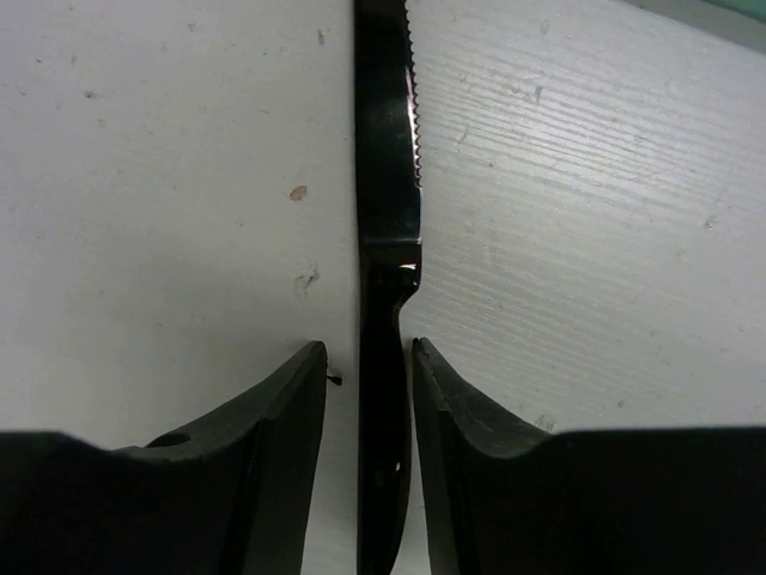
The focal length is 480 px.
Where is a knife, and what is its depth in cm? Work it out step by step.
Position in the image: (389, 180)
Opposite edges: (360, 287), (418, 287)
Size in pixels = 418 − 360 = 58 px
Actual size ≈ 1.8 cm
Distance = focal length × actual size ÷ size in pixels = 480 × 1.8 ÷ 58 = 14.9 cm
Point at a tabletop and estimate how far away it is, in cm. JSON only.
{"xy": [156, 180], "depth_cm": 14.7}
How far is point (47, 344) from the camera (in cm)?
15.3
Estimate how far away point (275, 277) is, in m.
0.150
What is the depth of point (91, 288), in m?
0.151
